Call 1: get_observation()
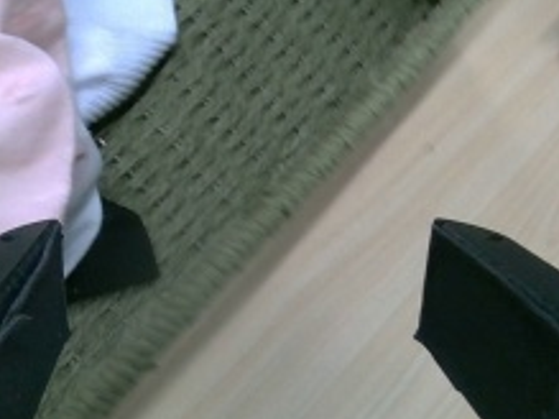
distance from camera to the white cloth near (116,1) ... 0.245 meters
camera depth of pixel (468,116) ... 0.318 meters
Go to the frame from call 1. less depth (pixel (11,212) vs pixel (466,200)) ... Pixel (11,212)
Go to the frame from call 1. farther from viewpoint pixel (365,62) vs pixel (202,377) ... Pixel (365,62)
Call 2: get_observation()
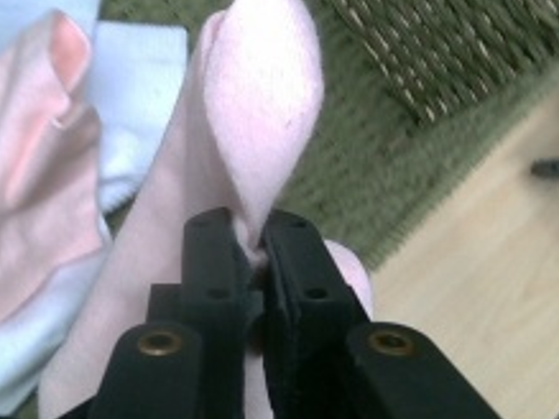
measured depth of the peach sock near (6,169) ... 0.193 meters
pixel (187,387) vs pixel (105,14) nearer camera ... Pixel (187,387)
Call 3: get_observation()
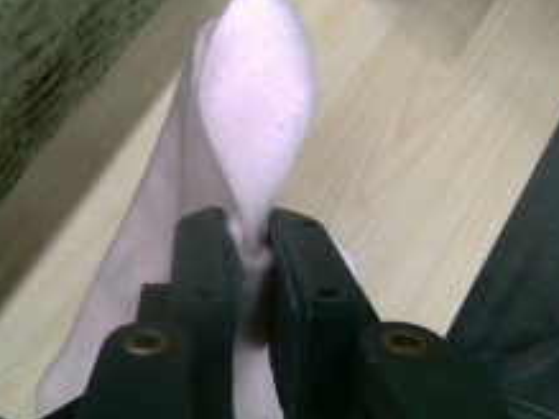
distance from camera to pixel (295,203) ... 0.249 meters
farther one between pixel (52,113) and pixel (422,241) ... Pixel (422,241)
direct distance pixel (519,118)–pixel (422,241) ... 0.094 meters
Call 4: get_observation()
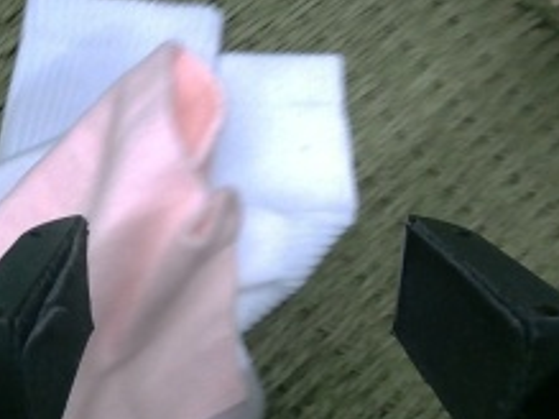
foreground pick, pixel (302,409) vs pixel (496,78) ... Pixel (302,409)
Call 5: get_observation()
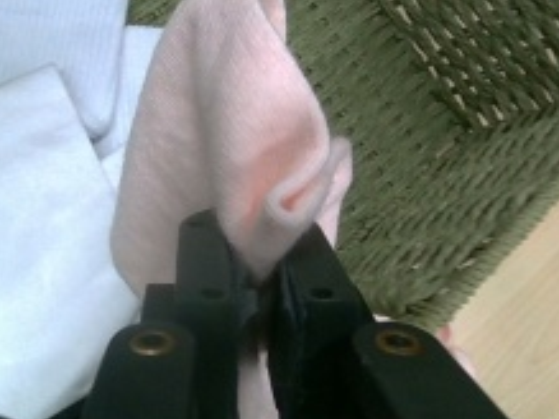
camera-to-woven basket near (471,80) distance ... 0.308 meters
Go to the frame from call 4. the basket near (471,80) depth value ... 0.242 meters
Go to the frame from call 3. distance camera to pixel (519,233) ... 0.407 meters
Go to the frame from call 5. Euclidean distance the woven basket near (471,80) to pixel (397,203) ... 0.073 meters
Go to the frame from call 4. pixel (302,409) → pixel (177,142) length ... 0.115 meters
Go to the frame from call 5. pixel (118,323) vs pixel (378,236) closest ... Pixel (118,323)
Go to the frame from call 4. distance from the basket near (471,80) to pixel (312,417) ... 0.149 meters
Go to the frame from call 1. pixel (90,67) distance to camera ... 0.215 meters
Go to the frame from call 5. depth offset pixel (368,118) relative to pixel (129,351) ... 0.245 meters
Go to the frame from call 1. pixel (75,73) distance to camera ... 0.212 meters
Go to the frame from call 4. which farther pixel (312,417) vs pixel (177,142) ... Pixel (312,417)
